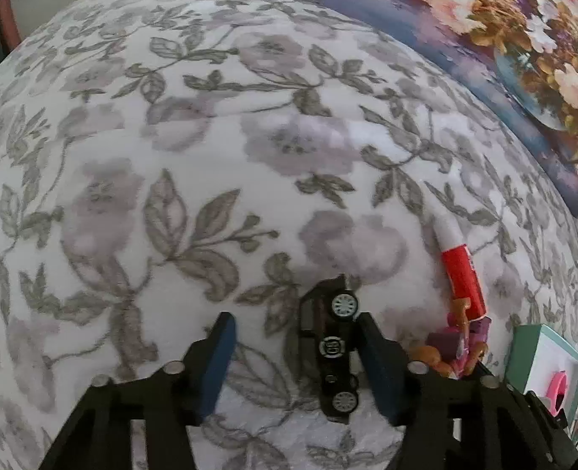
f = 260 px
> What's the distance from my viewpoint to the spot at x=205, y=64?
172 millimeters
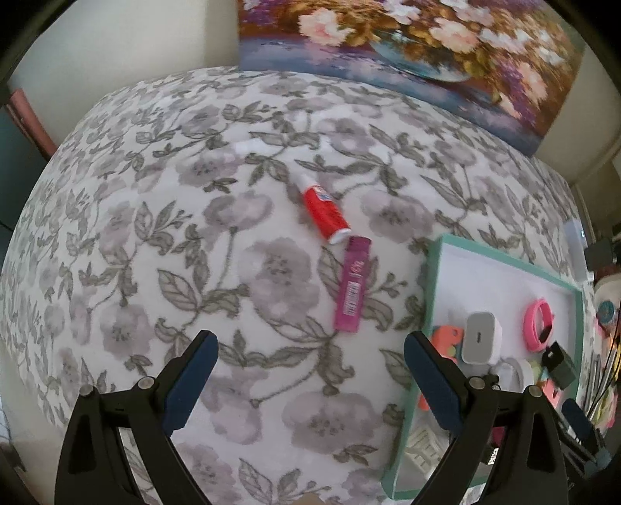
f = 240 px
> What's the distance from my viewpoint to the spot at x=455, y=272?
198 millimeters
